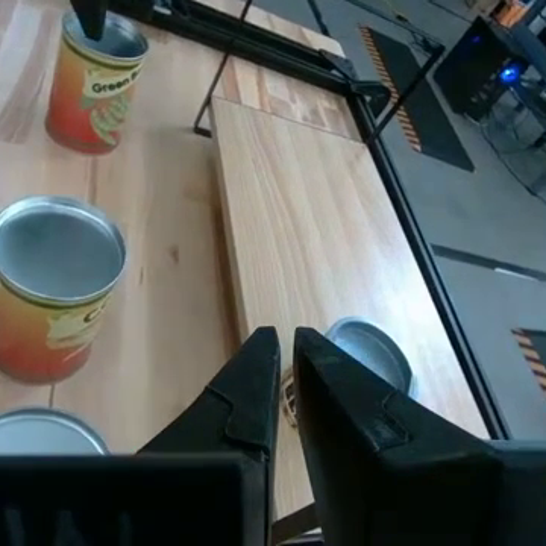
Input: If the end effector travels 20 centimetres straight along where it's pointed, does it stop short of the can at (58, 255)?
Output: no
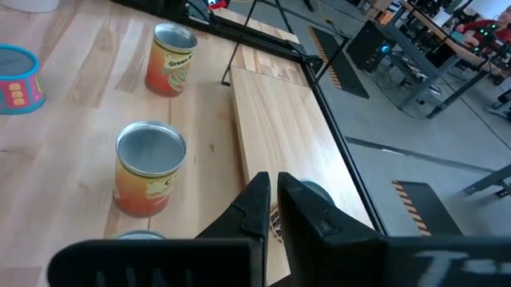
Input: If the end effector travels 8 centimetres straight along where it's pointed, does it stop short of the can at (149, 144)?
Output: yes
